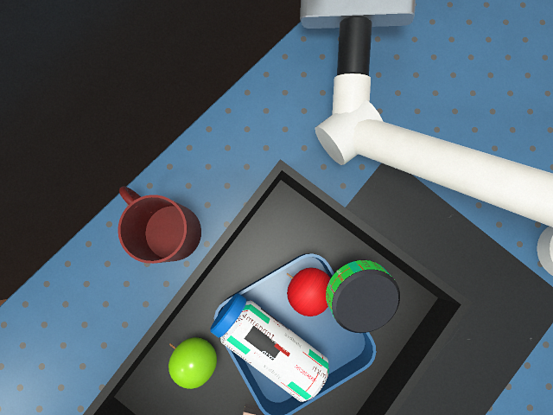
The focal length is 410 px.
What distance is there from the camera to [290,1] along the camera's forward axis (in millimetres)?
871

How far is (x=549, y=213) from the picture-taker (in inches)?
15.26

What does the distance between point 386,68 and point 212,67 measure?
14.56 inches

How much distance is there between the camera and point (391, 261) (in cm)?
57.1

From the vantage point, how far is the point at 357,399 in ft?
1.849

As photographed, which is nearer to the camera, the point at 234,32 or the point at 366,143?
the point at 366,143

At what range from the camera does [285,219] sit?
1.933 ft

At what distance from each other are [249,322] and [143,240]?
0.198 m

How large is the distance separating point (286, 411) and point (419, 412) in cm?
19.1

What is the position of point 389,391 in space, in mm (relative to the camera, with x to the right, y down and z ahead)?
(144, 235, 522)

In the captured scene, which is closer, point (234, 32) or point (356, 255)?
point (356, 255)

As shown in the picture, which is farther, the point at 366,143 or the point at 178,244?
the point at 178,244

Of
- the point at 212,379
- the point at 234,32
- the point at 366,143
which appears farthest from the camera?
the point at 234,32

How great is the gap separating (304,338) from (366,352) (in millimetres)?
85

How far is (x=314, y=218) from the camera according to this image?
1.935 feet

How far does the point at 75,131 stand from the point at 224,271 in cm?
32.2

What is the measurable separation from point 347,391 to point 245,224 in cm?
27.0

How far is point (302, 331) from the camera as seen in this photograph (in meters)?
0.570

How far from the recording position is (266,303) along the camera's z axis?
1.882 ft

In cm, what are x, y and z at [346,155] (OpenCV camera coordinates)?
(9.1, -6.8, 53.1)

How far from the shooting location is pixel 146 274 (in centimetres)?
58.3

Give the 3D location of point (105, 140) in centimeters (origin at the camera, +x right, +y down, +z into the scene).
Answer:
(-30.3, -11.9, 72.5)

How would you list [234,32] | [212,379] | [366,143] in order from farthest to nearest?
[234,32] → [212,379] → [366,143]
